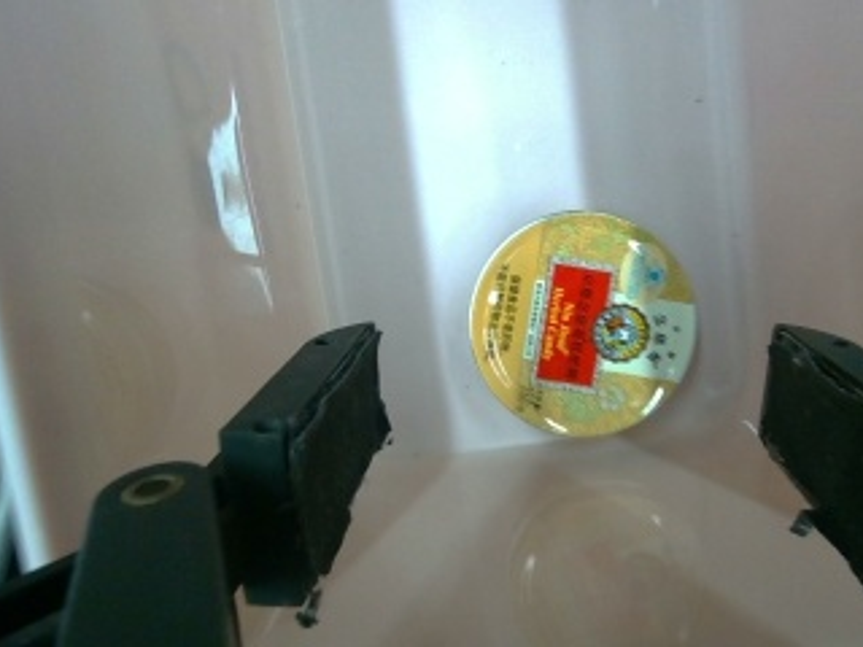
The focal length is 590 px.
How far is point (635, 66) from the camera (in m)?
0.193
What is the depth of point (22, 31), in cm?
18.8
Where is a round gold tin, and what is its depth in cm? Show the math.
Position in the image: (583, 324)
Edge pixels: (484, 275), (682, 374)
Size in pixels = sqrt((682 - 484)**2 + (374 - 275)**2) = 221 px
Actual size ~ 6.8 cm
Distance = focal length * actual size / size in pixels = 590 * 6.8 / 221 = 18.2 cm
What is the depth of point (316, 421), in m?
0.070
